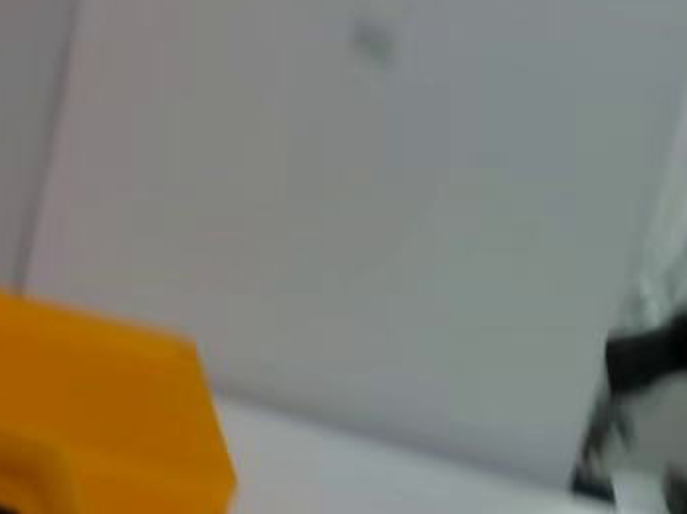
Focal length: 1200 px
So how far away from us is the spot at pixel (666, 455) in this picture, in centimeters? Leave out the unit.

236.4

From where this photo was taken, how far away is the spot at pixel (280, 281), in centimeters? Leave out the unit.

83.2

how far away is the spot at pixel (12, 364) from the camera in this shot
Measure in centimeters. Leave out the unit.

53.3

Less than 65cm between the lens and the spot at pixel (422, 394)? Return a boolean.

false

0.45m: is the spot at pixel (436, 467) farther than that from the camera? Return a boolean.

true

